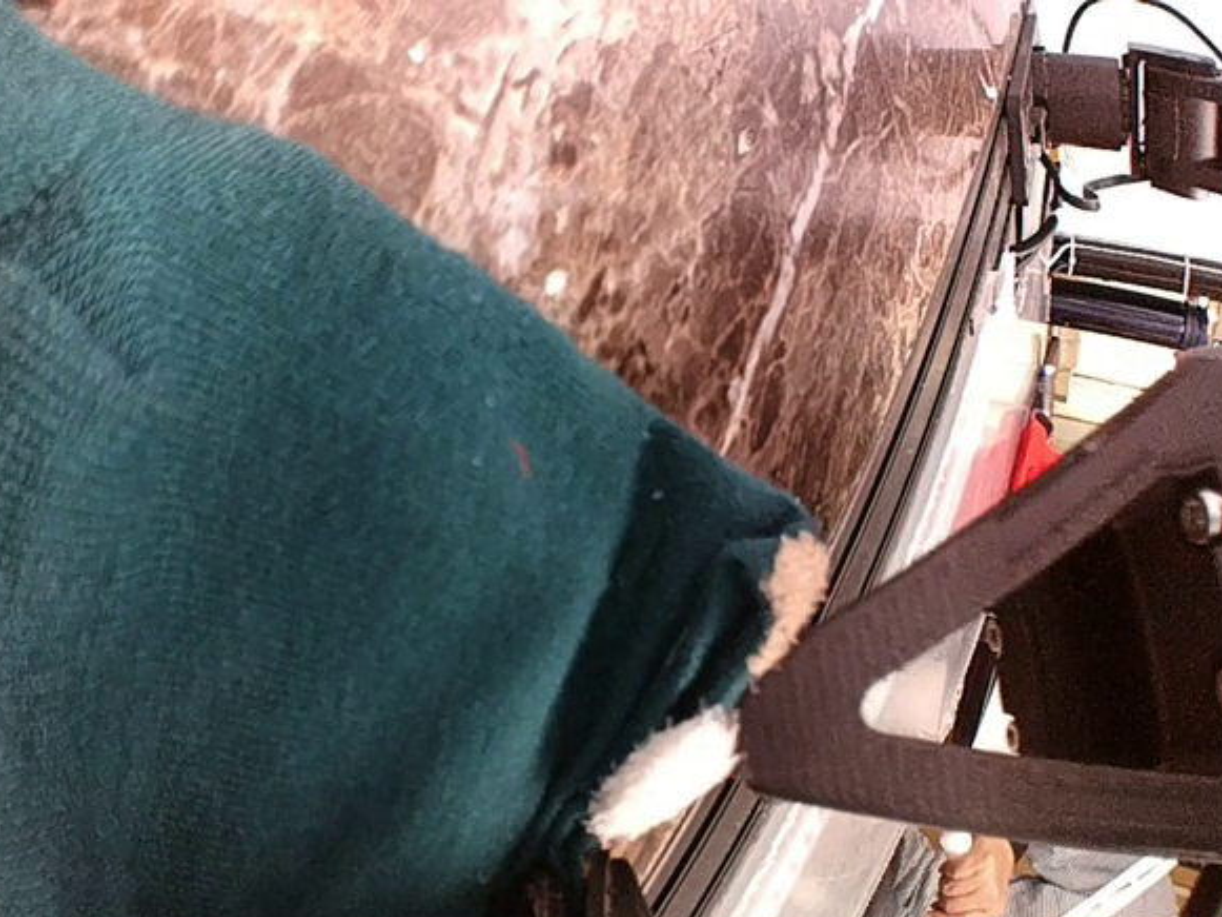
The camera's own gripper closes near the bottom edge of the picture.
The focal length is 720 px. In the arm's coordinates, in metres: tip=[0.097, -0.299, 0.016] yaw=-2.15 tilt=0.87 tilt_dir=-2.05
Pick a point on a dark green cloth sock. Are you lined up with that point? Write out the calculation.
Dark green cloth sock: at (312, 577)
Going straight down, the gripper lands at: (574, 884)
Offset right in the image ≈ -0.029 m
Offset up in the image ≈ 0.057 m
Image right, in the arm's axes = (cos(yaw), sin(yaw)) = (cos(-2.15), sin(-2.15)) = (-0.547, -0.837)
Image up, in the arm's axes = (-sin(yaw), cos(yaw)) = (0.837, -0.547)
Move = offset right · image right + offset up · image up = -0.029 · (-0.547, -0.837) + 0.057 · (0.837, -0.547) = (0.064, -0.007) m
New position = tip + move = (0.097, -0.299) + (0.064, -0.007) = (0.161, -0.306) m
Distance to move = √(0.064² + (-0.007)²) = 0.064 m
Lined up (within 0.02 m)? 0.064 ≥ 0.02, so no
